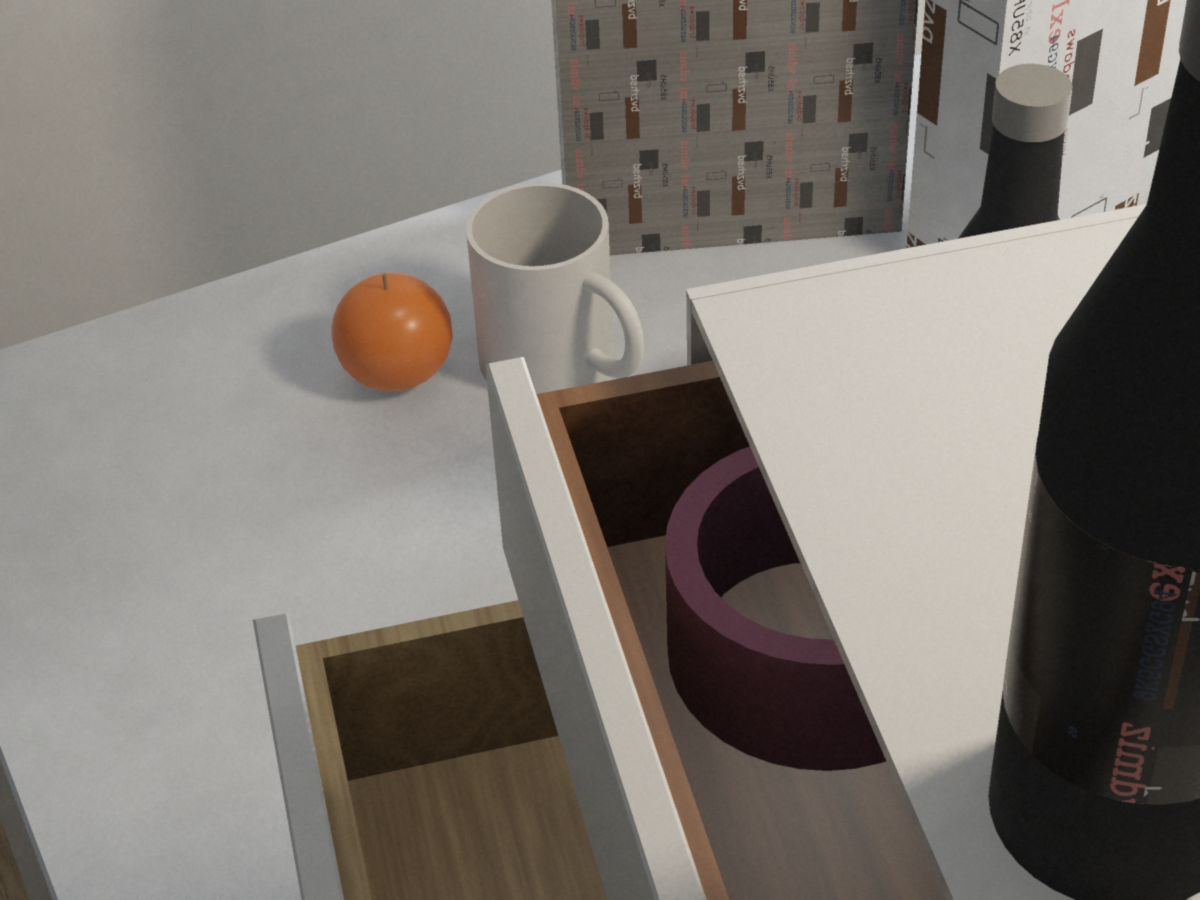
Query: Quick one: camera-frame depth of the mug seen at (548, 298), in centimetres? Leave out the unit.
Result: 114.2
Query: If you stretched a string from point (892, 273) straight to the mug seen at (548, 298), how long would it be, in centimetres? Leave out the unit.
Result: 47.6
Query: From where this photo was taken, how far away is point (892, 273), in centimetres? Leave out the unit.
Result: 68.2
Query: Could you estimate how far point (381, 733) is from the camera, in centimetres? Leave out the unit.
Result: 75.8
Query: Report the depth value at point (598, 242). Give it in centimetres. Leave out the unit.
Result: 114.3
